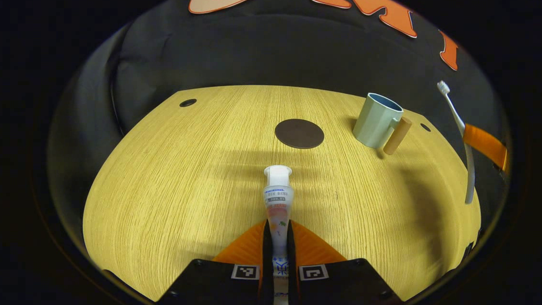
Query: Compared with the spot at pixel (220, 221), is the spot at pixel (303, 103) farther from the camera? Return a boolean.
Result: true
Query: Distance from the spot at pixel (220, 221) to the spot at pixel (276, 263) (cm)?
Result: 12.3 cm
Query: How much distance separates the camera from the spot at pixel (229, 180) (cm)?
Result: 22.8 cm
